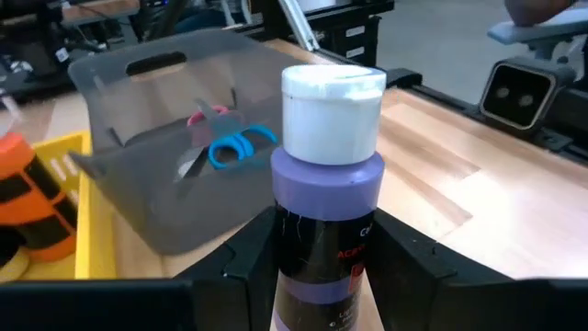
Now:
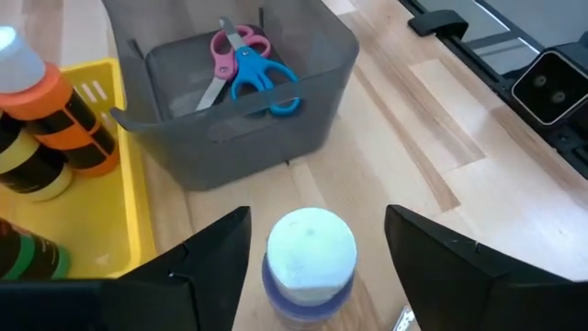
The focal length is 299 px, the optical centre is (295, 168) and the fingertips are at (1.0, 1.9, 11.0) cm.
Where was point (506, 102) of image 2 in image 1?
[482, 122]
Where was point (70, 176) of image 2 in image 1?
[25, 264]
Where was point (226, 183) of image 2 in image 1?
[203, 243]
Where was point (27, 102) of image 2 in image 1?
out of view
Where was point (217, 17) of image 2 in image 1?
[192, 100]
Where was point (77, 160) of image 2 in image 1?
[36, 238]
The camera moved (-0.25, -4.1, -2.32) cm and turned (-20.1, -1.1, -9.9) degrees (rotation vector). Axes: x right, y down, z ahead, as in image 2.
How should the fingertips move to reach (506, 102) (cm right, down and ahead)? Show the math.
In image 1: (482, 122)
Lens distortion: small
With the camera's turn undone = (482, 122) rotated by (20.1, 1.1, 9.9) degrees = (526, 42)
Shift in y = 42 - 102 = -60 px
Pixels from centre = 42 - 168 = -126 px
Depth = (focal length · move down - pixels from centre · move ahead) / shift = (299 · (-4.1) - (-126) · (-2.32)) / (-60) = (-1225.9 - 292.32) / (-60) = -1518.22 / (-60) = 25.3 cm
Right of the camera ≈ 18.1 cm
Down from the camera ≈ -5.7 cm
Offset = (right, down, depth) - fingertips = (18.1, -5.7, 25.3) - (1.0, 1.9, 11.0) = (17.1, -7.6, 14.3) cm
Would closing now pinch that exact spot? no
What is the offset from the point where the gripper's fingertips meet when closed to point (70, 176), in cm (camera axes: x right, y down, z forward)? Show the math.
In image 1: (25, 264)
Lens distortion: small
With the camera's turn undone = (25, 264) rotated by (20.1, 1.1, 9.9) degrees = (38, 111)
Shift in y = 111 - 176 = -65 px
Pixels from centre = 111 - 168 = -57 px
Depth = (focal length · move down - pixels from centre · move ahead) / shift = (299 · (-4.1) - (-57) · (-2.32)) / (-65) = (-1225.9 - 132.24) / (-65) = -1358.14 / (-65) = 20.9 cm
Right of the camera ≈ -16.0 cm
Down from the camera ≈ 0.6 cm
Offset = (right, down, depth) - fingertips = (-16.0, 0.6, 20.9) - (1.0, 1.9, 11.0) = (-17.0, -1.3, 9.9) cm
Would closing now pinch that exact spot? no
